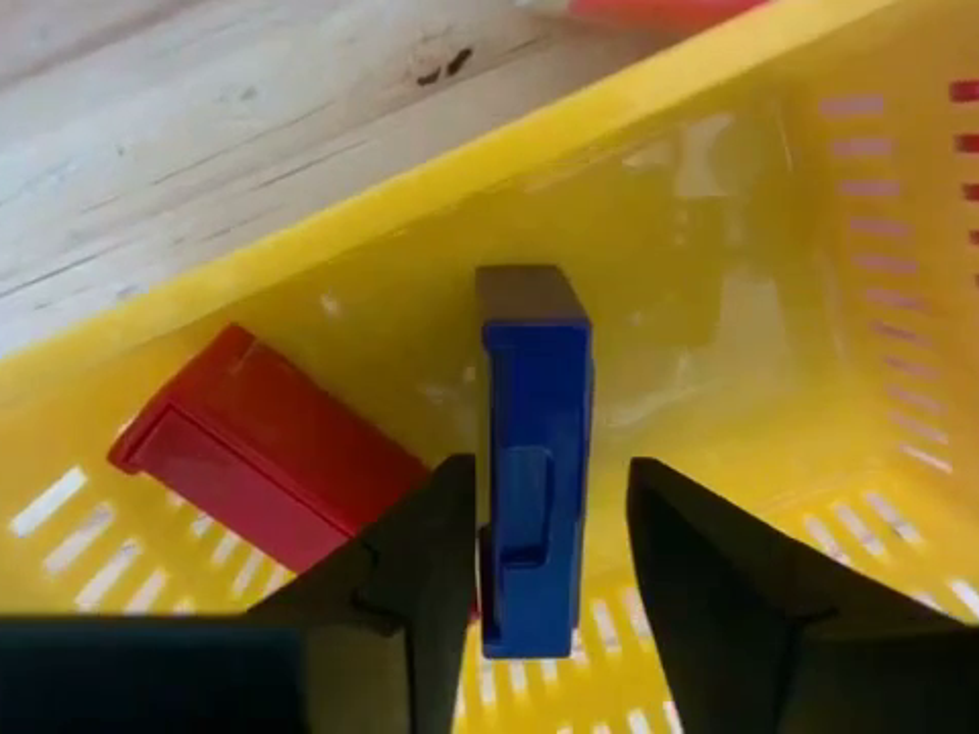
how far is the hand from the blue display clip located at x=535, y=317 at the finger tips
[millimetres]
Looks like 32 mm.
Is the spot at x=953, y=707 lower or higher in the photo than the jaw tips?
The spot at x=953, y=707 is lower in the photo.
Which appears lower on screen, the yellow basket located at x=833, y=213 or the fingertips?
The fingertips are lower in the photo.
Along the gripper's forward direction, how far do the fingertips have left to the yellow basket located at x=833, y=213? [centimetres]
Close to 2.7 cm.
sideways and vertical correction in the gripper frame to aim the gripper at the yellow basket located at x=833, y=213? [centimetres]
It's 5.2 cm right and 4.0 cm up in the gripper's frame.
